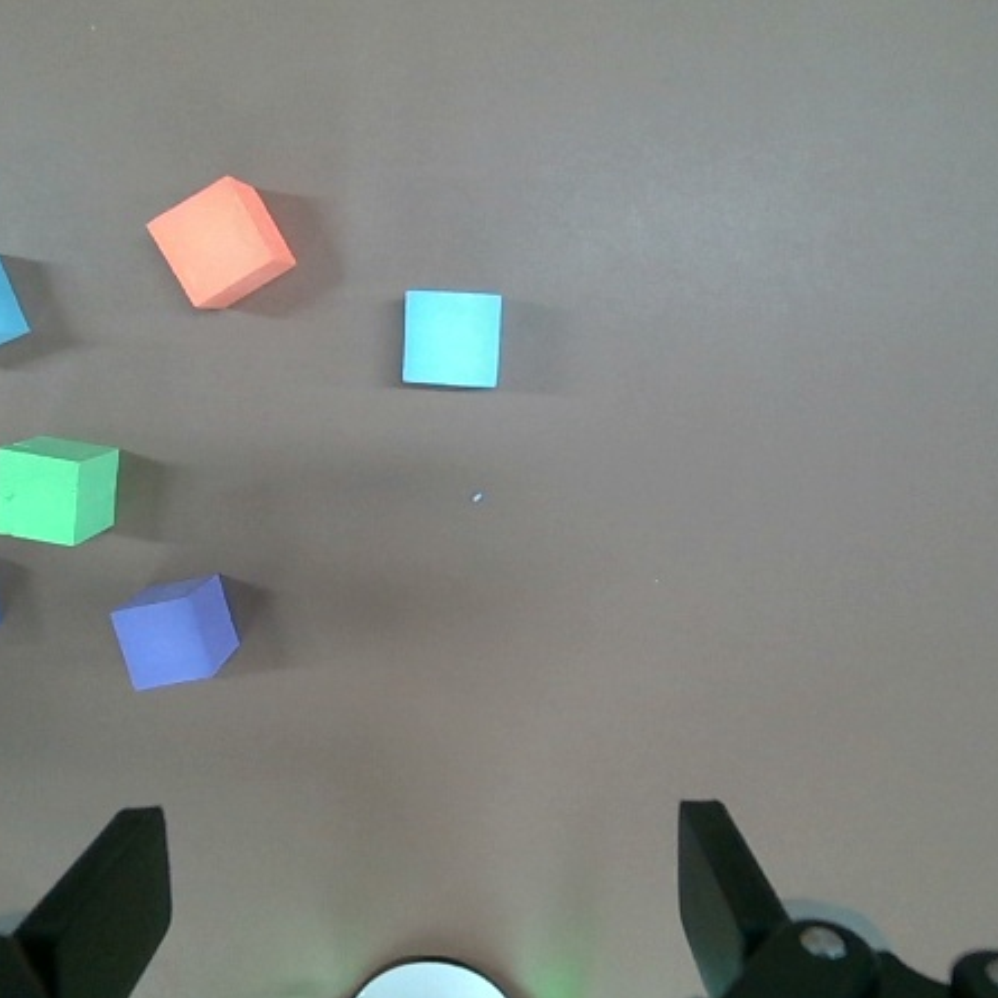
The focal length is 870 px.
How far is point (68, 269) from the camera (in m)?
0.612
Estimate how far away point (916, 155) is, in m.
0.574
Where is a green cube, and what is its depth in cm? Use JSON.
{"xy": [57, 486], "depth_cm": 58.1}
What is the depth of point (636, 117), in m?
0.576
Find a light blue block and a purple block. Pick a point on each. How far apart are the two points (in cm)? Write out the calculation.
Light blue block: at (455, 325), depth ≈ 55.2 cm
Purple block: at (175, 627), depth ≈ 59.6 cm
Offset in the image plane ≈ 27.8 cm
Depth offset = 59.6 - 55.2 = 4.4 cm
Distance = √(offset in the image plane² + depth offset²) = √(27.8² + 4.4²) = 28.1 cm
